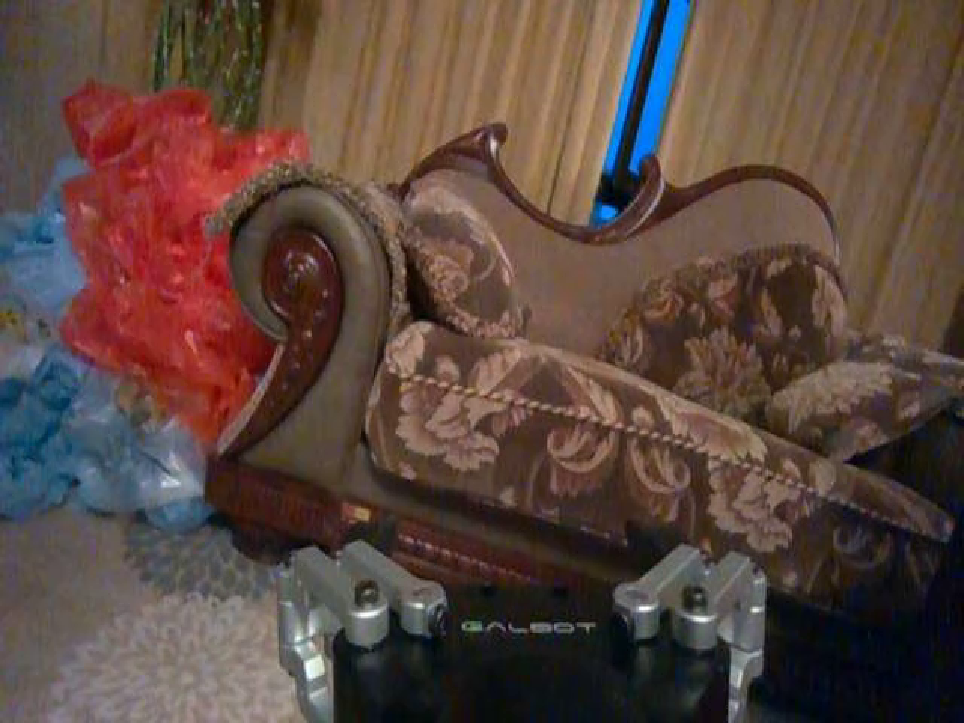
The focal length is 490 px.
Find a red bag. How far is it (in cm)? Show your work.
Position in the image: (158, 317)
Opposite edges: (140, 378), (193, 91)
Size in pixels = √((193 − 140)² + (378 − 91)²) = 292 px
True size ≈ 66.0 cm
Distance = focal length × true size ÷ size in pixels = 490 × 66.0 ÷ 292 = 110.8 cm
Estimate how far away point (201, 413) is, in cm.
100.4
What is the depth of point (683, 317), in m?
1.55
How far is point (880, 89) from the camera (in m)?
2.34
